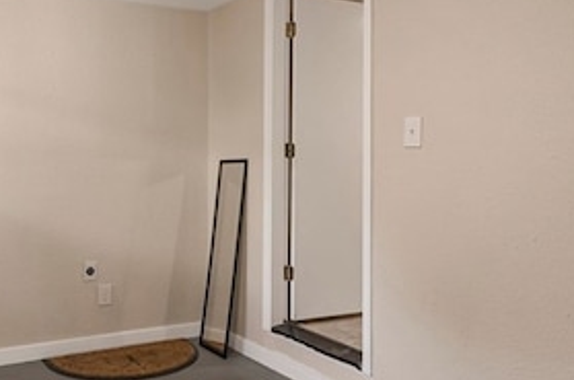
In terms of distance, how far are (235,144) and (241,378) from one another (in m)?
1.45

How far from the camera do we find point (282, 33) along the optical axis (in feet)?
11.3

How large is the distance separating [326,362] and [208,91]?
1970mm

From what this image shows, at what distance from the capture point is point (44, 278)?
3.33 meters

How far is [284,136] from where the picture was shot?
3.51 m

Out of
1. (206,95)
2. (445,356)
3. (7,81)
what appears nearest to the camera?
(445,356)

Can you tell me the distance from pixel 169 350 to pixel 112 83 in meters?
1.78

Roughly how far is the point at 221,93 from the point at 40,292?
70.0 inches

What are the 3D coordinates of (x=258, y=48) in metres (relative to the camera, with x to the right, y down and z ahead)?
(-0.20, -0.89, 3.54)

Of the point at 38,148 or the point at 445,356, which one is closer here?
the point at 445,356

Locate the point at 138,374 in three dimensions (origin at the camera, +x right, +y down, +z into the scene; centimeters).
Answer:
(-86, 105, 316)

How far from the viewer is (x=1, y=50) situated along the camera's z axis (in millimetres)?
3105

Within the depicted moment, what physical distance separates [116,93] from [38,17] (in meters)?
0.68

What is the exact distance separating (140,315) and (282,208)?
4.00 ft

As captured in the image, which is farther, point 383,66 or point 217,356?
point 217,356

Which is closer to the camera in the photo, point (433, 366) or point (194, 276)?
point (433, 366)

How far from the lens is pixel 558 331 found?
7.13 ft

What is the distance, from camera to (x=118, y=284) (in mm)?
3637

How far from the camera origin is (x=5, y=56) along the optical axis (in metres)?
3.12

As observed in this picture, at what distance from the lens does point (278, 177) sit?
11.5 feet

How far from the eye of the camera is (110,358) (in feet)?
11.1

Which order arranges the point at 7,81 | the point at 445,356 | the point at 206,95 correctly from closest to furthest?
the point at 445,356, the point at 7,81, the point at 206,95

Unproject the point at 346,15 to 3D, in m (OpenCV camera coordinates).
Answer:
(0.35, -1.14, 3.76)
